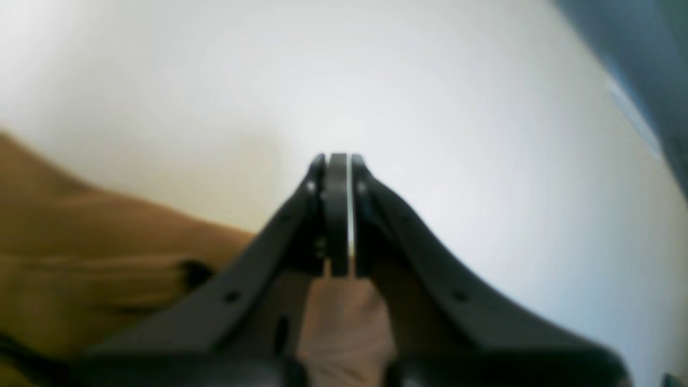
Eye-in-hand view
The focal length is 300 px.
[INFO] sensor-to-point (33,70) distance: 122 mm
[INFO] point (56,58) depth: 127 mm
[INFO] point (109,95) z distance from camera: 135 mm
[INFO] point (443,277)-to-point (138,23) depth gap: 85 mm
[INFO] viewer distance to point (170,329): 48 mm
